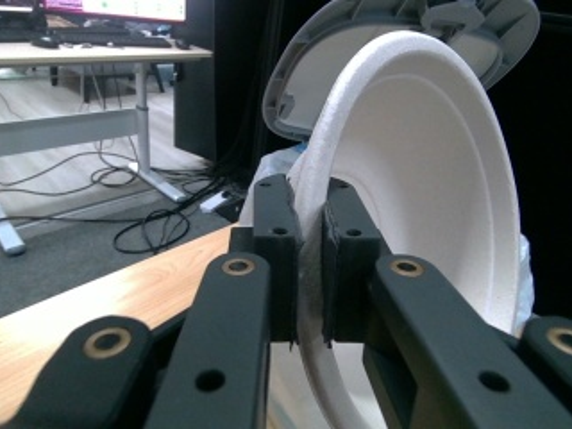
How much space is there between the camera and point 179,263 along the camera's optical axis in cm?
59.5

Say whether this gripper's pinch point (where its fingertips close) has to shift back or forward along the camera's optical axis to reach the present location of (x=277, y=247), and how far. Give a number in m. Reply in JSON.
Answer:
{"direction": "back", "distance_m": 0.028}

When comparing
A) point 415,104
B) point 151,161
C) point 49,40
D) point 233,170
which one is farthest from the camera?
point 151,161

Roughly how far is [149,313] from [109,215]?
4.851ft

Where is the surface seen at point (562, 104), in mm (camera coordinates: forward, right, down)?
(928, 652, -260)

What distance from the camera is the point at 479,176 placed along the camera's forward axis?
19.6 cm

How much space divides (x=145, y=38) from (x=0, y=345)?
160.7 centimetres

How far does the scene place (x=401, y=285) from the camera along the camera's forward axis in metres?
0.072

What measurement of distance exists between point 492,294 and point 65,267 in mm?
1599

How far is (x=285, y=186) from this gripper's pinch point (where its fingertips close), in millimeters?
13

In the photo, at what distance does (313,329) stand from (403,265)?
29 mm

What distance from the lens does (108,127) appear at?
1.937m

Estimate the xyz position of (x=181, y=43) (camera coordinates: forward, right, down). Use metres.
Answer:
(1.679, -0.458, -0.747)

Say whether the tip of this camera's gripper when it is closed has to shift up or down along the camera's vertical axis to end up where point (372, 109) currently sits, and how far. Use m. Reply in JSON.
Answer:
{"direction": "up", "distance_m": 0.048}

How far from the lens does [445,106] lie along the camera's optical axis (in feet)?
0.593

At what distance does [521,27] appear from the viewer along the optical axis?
270mm

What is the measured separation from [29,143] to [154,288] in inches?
61.82

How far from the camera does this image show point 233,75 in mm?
1868

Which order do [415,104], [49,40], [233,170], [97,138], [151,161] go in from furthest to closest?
[151,161]
[233,170]
[97,138]
[49,40]
[415,104]

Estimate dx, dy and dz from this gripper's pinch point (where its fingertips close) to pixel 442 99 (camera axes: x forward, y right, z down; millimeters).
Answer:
(67, 65, -55)

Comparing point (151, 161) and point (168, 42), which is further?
point (151, 161)

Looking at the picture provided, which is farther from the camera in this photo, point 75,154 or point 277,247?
point 75,154

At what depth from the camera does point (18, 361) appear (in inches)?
16.06

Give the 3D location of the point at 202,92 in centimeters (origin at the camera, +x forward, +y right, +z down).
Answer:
(193.7, -41.8, -61.5)

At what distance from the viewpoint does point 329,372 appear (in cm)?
9.5

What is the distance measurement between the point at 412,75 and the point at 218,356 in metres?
0.151
